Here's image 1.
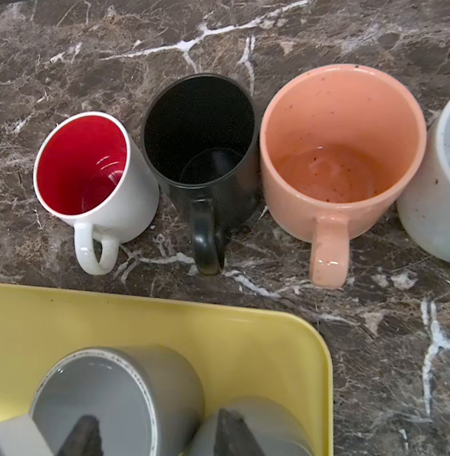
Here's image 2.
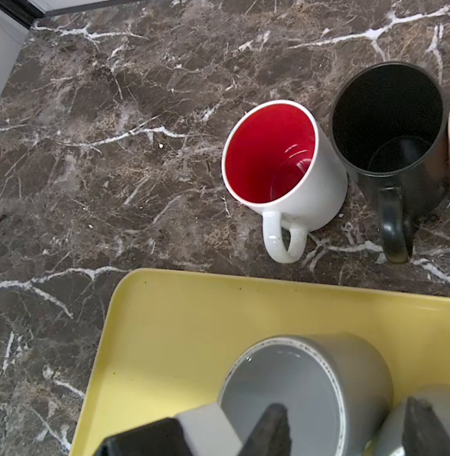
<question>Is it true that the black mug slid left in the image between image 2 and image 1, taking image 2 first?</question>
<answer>yes</answer>
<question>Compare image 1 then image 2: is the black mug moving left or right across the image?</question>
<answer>right</answer>
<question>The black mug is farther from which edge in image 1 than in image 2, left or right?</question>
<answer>right</answer>
